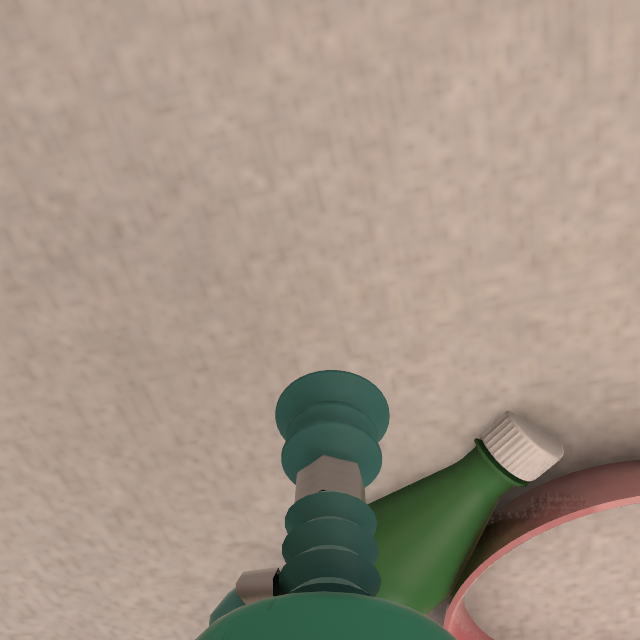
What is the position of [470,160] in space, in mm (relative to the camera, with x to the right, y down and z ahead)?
(46, -49, 172)

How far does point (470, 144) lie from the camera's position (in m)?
0.169

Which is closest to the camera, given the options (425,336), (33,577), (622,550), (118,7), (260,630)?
(260,630)

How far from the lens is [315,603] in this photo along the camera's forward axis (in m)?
0.065

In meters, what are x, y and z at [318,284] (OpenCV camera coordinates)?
(-0.001, -0.012, 0.194)

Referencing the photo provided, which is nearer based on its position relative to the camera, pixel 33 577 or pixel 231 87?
pixel 231 87

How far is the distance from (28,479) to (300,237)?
16.7cm

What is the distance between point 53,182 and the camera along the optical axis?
7.05 inches

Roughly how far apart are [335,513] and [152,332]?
0.436 feet

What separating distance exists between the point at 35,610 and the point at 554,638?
0.272 meters

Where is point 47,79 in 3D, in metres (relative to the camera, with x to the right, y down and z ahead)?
(-0.079, -0.070, 0.164)

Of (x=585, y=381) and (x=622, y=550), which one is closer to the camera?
(x=585, y=381)

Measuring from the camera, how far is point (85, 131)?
0.171 m

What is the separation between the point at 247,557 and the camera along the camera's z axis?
0.269m

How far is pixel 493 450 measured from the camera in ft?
0.718

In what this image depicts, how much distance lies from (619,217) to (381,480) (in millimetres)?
137

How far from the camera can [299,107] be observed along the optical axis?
165mm

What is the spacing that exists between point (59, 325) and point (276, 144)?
10.5cm

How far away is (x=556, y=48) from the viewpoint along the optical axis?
15.6 centimetres

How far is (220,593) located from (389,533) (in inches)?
4.13

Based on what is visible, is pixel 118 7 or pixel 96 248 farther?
pixel 96 248

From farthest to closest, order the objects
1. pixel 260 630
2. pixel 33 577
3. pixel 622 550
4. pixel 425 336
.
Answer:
pixel 33 577
pixel 622 550
pixel 425 336
pixel 260 630

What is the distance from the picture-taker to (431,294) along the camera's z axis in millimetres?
195
